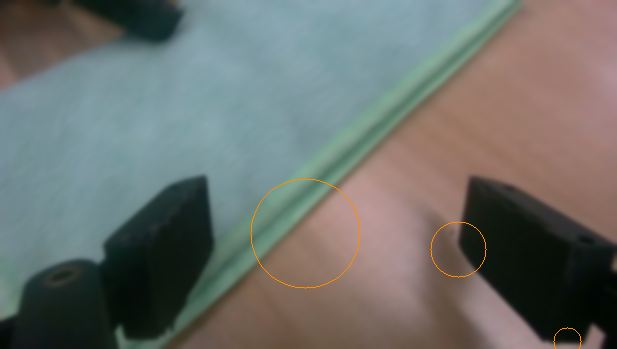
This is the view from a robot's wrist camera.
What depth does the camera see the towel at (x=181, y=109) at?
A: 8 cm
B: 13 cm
B
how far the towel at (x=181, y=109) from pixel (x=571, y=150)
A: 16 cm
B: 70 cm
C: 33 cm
A
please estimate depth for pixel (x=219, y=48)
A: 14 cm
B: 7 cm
A
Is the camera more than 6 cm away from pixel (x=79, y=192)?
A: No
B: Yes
B
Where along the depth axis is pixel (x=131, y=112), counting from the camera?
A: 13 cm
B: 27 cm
A
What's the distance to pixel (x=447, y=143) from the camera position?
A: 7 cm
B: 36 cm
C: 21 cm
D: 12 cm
D
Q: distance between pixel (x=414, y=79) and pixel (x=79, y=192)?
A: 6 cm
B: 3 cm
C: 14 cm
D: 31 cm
C
